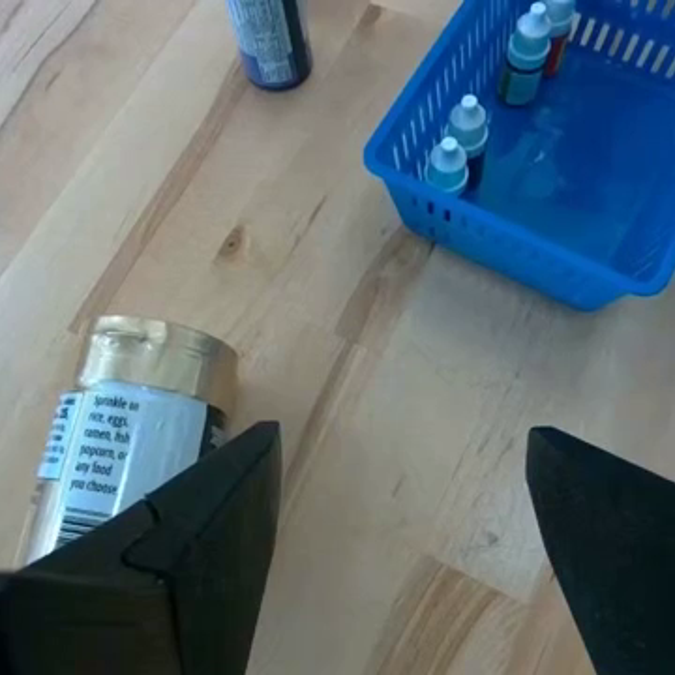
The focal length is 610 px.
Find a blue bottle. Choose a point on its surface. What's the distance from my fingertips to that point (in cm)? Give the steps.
Where the fingertips would meet: at (406, 449), depth ≈ 11.0 cm
Blue bottle: at (263, 30), depth ≈ 26.9 cm
Ahead = object depth - fingertip depth = 26.9 - 11.0 = 15.9 cm
Right of the fingertips ≈ -4.9 cm
Down from the fingertips ≈ -15.8 cm
Straight-line distance = sqrt(ahead^2 + right^2 + down^2) = sqrt(15.9^2 + (-4.9)^2 + (-15.8)^2) = 22.9 cm
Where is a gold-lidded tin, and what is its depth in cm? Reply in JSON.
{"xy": [143, 413], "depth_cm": 19.3}
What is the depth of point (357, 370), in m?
0.252
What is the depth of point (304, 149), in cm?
29.1
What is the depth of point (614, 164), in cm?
27.4
